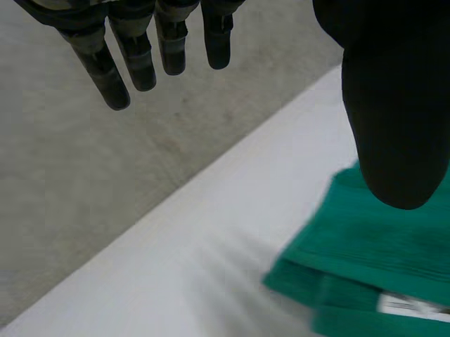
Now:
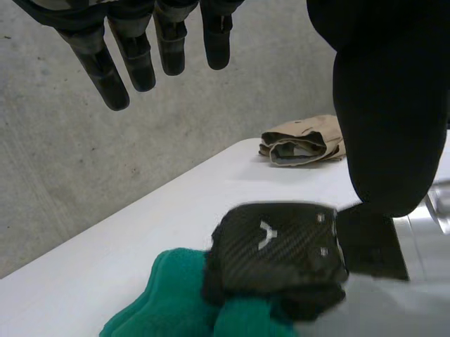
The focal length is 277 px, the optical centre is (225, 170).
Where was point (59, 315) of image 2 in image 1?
[182, 240]
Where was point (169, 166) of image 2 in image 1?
[259, 106]
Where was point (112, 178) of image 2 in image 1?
[207, 126]
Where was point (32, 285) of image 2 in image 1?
[160, 222]
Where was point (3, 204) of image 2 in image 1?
[126, 160]
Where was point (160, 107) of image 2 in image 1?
[240, 46]
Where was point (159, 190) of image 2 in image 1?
[254, 131]
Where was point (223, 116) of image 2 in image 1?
[310, 41]
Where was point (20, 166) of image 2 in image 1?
[130, 126]
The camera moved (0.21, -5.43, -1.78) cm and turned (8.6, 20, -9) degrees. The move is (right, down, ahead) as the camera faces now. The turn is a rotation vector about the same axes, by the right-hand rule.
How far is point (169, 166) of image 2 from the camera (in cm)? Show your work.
Same point in image 1: (259, 106)
Lens distortion: small
Corrected for the turn = (259, 106) rotated by (-8.6, -20, 9) degrees = (168, 147)
Shift in y = 147 - 166 = -19 px
Pixels from centre = 147 - 170 = -23 px
Depth = (focal length * move down - pixels from centre * move ahead) / shift = (277 * (-5.43) - (-23) * (-1.78)) / (-19) = (-1504.11 - 40.94) / (-19) = -1545.05 / (-19) = 81.3 cm
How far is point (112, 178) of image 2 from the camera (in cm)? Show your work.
Same point in image 1: (207, 126)
Lens distortion: small
Corrected for the turn = (207, 126) rotated by (-8.6, -20, 9) degrees = (109, 156)
Shift in y = 156 - 178 = -22 px
Pixels from centre = 156 - 170 = -14 px
Depth = (focal length * move down - pixels from centre * move ahead) / shift = (277 * (-5.43) - (-14) * (-1.78)) / (-22) = (-1504.11 - 24.92) / (-22) = -1529.03 / (-22) = 69.5 cm
